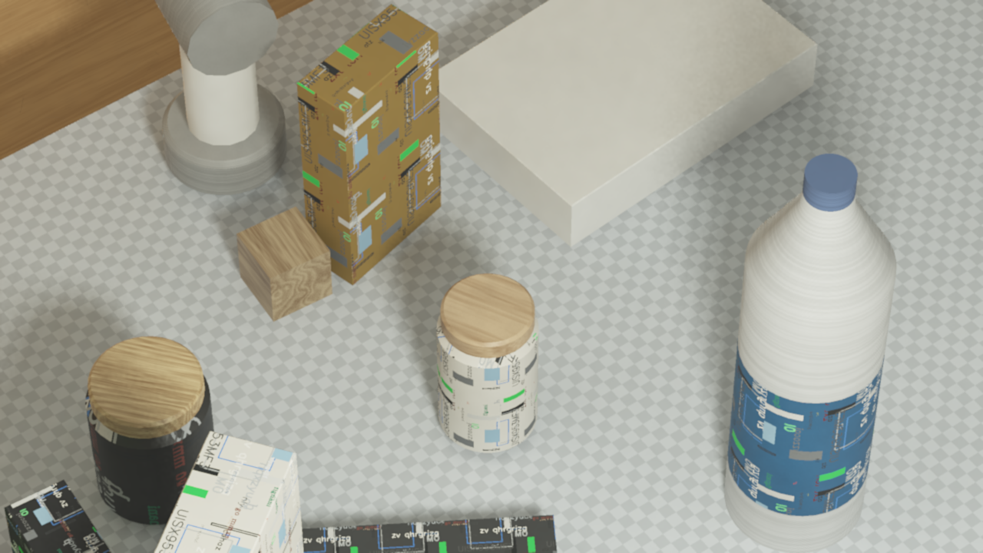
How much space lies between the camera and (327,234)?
226.2 centimetres

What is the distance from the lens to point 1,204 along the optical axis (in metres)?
2.328

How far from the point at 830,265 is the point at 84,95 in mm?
911

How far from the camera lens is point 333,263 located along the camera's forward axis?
7.482 feet

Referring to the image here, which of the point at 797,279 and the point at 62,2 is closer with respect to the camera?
the point at 797,279

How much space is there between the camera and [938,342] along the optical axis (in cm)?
225.3

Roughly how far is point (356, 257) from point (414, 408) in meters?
0.115

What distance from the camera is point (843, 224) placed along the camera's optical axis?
76.58 inches

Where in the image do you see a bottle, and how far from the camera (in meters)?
(809, 365), 1.999 meters

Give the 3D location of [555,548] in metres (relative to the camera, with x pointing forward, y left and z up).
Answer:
(2.101, -0.039, -0.167)

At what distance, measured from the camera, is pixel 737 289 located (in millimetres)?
2281

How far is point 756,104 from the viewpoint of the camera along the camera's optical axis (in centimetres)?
235.8

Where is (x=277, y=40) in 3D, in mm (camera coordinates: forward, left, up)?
(2425, 151, 167)

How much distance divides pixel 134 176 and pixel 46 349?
157mm

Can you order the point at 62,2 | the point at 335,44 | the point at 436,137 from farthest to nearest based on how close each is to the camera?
1. the point at 62,2
2. the point at 335,44
3. the point at 436,137

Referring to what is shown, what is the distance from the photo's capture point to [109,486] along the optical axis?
2.139 m

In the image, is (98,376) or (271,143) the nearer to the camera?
(98,376)

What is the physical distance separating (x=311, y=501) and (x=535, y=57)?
14.75 inches
